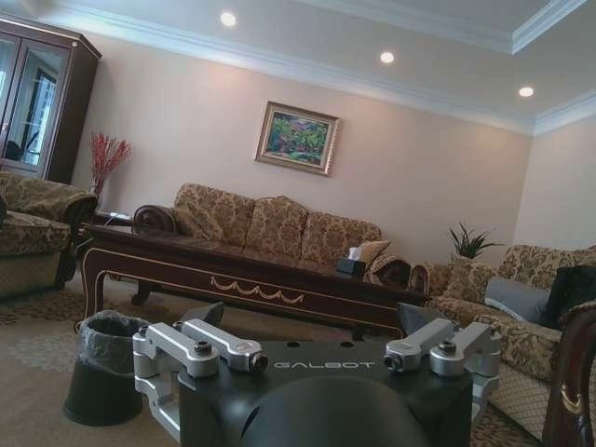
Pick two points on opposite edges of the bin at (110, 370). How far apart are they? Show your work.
Actual size: about 34.4 cm
Endpoints: (99, 426), (122, 314)
Size in pixels = sqrt((122 - 99)^2 + (426 - 314)^2) = 114 px
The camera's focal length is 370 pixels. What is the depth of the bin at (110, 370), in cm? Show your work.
Distance from the camera = focal length * actual size / size in pixels = 370 * 34.4 / 114 = 111.6 cm
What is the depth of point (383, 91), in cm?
399.7
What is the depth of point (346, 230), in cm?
361.7
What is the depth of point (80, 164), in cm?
376.7
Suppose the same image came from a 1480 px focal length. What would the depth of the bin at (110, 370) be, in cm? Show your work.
Distance from the camera = focal length * actual size / size in pixels = 1480 * 34.4 / 114 = 446.6 cm
